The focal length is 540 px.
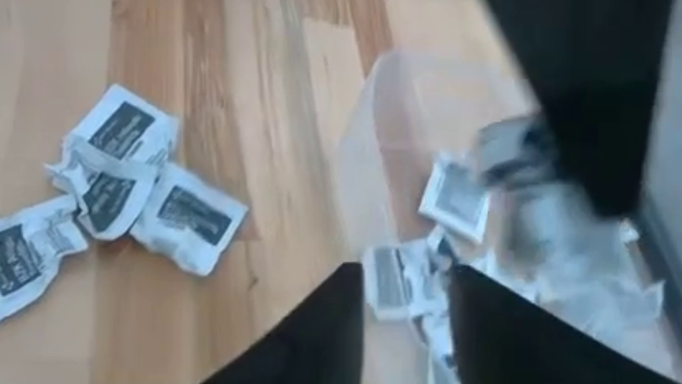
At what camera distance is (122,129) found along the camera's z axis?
0.300m

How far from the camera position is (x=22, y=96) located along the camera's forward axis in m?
0.290

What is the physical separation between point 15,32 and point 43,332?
0.176 metres

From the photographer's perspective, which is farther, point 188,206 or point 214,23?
point 214,23

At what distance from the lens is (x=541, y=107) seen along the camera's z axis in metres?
0.128

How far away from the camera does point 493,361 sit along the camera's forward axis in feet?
0.261

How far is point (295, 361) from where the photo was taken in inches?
2.60

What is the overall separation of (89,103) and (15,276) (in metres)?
0.108

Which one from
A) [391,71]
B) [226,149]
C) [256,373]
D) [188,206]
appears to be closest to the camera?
[256,373]

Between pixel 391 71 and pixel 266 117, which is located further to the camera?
pixel 391 71

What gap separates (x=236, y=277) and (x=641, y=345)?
0.954ft

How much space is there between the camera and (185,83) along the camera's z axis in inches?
13.22

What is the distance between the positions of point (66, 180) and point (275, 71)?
15.7cm

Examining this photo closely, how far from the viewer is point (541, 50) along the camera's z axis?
0.402ft

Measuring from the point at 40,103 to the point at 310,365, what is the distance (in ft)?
0.937

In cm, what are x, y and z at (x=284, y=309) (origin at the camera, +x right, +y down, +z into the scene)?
(-3.0, 6.3, 28.9)

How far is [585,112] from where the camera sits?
0.125m

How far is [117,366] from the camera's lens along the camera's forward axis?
24.4cm

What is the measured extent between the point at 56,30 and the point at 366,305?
24.4 centimetres

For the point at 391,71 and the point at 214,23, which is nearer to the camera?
the point at 214,23

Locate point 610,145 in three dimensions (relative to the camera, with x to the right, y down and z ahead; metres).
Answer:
(0.065, -0.011, 0.127)

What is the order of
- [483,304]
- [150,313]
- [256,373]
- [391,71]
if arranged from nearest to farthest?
[256,373] < [483,304] < [150,313] < [391,71]

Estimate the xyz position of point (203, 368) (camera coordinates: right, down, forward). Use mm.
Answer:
(-66, 85, 258)
